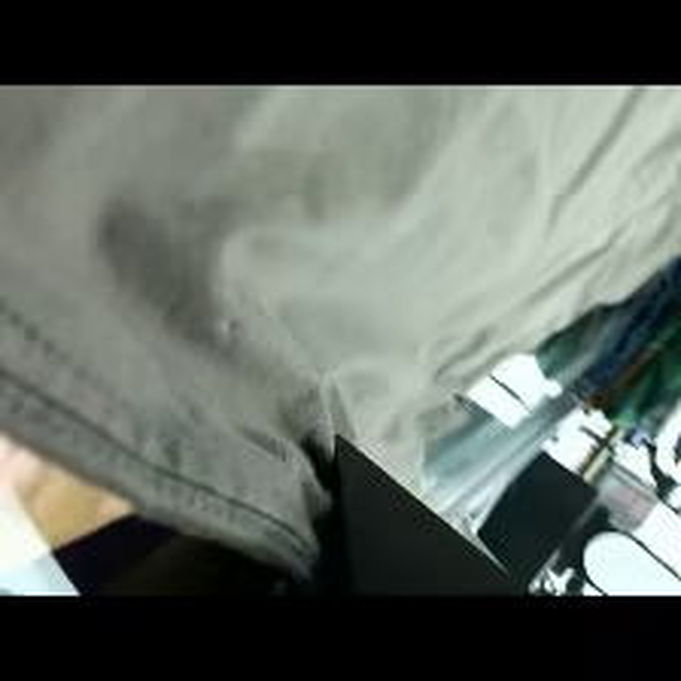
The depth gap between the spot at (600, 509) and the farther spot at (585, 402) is 21.9 centimetres.
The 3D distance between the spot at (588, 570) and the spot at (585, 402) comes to 29.0 centimetres.
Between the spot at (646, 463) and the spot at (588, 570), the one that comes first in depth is the spot at (588, 570).
